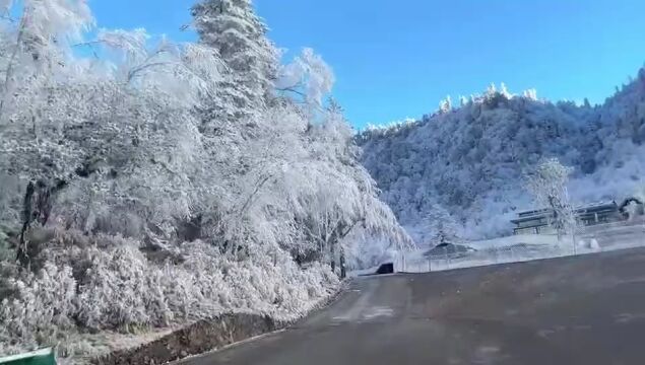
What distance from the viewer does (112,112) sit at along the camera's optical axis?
373 inches

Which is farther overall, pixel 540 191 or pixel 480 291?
pixel 540 191

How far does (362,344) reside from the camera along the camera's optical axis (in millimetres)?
9227

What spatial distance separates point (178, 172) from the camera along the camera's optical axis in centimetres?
1055

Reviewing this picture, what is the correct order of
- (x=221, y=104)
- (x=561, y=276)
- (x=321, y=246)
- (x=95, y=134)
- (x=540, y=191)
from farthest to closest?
(x=540, y=191) > (x=321, y=246) > (x=561, y=276) > (x=221, y=104) > (x=95, y=134)

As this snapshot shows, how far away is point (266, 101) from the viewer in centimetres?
2044

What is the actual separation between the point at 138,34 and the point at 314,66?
11.3 m

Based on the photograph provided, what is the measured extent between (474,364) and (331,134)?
17.0 m

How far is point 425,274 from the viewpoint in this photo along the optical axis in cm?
2836

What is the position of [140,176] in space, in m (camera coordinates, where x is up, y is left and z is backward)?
(0.10, 3.29, -10.02)

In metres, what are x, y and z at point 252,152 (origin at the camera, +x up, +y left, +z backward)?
(0.77, 1.81, -14.26)

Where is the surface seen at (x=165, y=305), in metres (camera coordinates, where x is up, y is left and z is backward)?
(-2.08, 2.65, -9.30)

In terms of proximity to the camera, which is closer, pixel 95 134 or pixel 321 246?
pixel 95 134

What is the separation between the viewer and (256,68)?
19188mm

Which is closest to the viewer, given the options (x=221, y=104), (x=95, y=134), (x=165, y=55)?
(x=95, y=134)

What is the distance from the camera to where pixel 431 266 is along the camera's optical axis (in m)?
39.8

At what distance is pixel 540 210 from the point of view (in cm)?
6300

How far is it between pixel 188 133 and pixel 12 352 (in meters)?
4.78

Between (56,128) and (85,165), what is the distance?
86 cm

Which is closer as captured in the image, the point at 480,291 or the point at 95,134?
the point at 95,134

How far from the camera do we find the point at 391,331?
34.9ft

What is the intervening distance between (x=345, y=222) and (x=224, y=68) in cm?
1130

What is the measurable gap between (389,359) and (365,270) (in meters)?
46.5
